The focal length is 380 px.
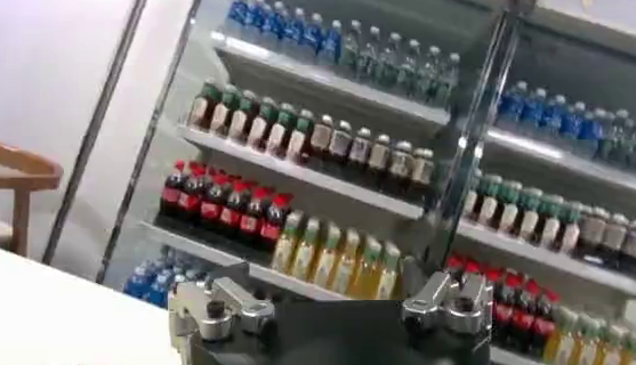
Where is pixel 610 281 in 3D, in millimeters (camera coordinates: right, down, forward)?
(975, 329, 1241)

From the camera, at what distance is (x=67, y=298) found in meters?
0.479

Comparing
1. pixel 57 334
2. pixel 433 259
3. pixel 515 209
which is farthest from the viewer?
pixel 515 209

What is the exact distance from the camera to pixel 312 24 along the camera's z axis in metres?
1.344

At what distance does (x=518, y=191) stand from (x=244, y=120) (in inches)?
38.38

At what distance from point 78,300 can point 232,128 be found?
2.960ft

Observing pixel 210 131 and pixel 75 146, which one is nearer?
pixel 210 131

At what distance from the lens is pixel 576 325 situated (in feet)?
4.141

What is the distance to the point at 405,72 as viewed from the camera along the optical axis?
1332mm

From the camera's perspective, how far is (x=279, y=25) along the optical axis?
4.438 ft

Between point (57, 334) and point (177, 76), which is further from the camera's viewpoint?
point (177, 76)

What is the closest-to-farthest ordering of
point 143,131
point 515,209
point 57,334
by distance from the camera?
point 57,334, point 515,209, point 143,131

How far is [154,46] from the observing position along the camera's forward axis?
1.921 metres

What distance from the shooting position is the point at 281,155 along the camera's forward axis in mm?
1336

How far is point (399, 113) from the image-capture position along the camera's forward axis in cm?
136.5

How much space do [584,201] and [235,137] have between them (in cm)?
138.2

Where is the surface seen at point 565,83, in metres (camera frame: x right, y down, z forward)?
(0.922, -0.367, 1.399)

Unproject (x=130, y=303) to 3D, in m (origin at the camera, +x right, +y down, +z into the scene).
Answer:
(-0.262, 0.170, 0.523)

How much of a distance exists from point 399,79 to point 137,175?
931 mm

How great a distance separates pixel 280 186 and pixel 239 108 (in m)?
0.418

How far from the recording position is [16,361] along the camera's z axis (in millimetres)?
340

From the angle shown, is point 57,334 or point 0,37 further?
point 0,37

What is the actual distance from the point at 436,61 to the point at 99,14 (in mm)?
1714
